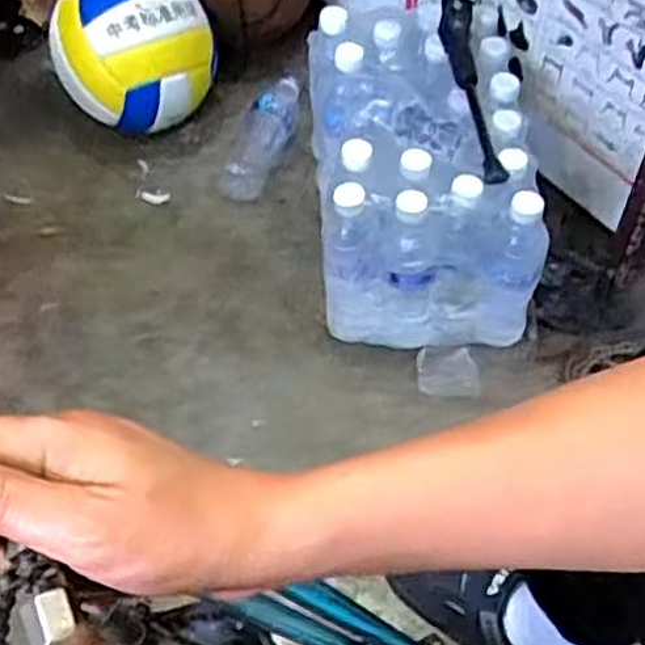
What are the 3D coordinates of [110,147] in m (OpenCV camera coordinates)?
(-0.280, -0.230, 1.234)

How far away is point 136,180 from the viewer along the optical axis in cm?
120.8

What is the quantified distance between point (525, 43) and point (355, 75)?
0.752ft

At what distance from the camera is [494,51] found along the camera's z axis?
3.472 feet

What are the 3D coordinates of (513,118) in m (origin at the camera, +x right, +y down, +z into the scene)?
(0.214, -0.226, 1.009)

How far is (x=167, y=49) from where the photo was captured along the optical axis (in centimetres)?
113.4

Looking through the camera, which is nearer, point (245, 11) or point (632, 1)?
point (632, 1)

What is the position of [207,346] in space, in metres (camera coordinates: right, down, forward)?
(-0.137, 0.031, 1.078)

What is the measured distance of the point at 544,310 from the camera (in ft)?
3.50

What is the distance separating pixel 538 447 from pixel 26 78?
1.20 m

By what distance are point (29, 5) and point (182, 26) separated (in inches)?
16.48

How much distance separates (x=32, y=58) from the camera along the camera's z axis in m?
1.38

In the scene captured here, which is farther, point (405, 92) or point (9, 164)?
point (9, 164)

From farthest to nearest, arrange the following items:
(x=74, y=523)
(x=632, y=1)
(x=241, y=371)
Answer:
(x=241, y=371)
(x=632, y=1)
(x=74, y=523)

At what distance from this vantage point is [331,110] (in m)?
1.11

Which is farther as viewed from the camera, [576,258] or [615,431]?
[576,258]

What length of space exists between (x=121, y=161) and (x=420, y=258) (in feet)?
1.61

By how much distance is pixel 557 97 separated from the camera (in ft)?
3.61

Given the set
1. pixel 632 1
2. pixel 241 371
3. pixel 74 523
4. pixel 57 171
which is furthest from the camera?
pixel 57 171

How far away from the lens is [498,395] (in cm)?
103.7

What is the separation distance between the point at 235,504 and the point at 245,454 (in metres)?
0.70

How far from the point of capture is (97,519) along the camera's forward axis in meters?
0.31

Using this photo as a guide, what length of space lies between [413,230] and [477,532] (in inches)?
24.03
